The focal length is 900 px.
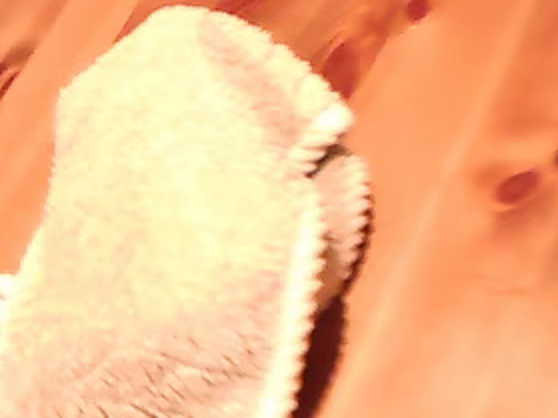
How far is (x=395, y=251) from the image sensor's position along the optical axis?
12.37 inches

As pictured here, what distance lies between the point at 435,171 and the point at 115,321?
0.13m

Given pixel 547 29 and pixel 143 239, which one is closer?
pixel 143 239

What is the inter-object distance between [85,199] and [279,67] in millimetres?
86

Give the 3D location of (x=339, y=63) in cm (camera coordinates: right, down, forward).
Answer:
(2.4, -6.0, 38.0)

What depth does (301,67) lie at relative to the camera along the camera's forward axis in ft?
1.10

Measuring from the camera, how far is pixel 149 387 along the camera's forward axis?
10.75 inches

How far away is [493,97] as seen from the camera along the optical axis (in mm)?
339

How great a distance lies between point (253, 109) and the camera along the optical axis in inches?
11.90

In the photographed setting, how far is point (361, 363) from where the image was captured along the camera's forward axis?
0.29 metres

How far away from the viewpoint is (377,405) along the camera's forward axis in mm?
282

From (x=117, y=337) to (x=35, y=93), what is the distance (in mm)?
208

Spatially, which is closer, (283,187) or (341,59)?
(283,187)

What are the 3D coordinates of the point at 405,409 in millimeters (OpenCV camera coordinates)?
(39, 62, 278)

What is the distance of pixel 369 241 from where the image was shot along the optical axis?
0.32 m

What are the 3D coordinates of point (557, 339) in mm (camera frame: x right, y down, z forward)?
(83, 39, 274)

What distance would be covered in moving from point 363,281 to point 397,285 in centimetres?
1.2

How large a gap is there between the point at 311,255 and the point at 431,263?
0.180 ft

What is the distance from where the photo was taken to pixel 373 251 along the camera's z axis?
12.50 inches

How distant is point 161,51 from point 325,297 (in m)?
0.11

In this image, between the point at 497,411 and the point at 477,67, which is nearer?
the point at 497,411
